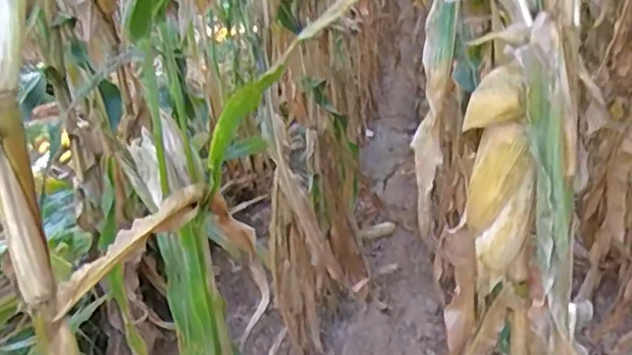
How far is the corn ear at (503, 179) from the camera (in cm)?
83.9
